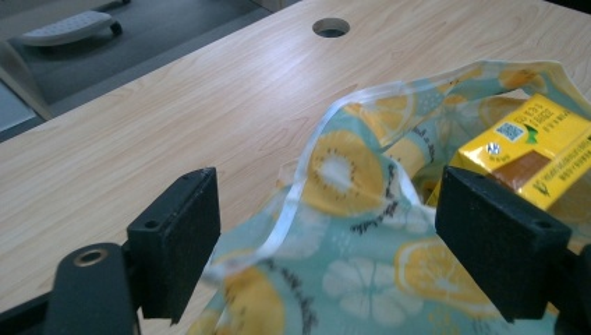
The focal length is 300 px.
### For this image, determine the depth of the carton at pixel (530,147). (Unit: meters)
0.135 meters.

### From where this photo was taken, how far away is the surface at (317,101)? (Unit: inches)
12.5 inches.

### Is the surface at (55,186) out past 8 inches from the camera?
Yes.

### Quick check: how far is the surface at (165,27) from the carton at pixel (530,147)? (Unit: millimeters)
1758 millimeters.

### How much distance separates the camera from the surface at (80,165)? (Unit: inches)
11.3 inches.

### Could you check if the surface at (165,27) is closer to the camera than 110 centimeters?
No.

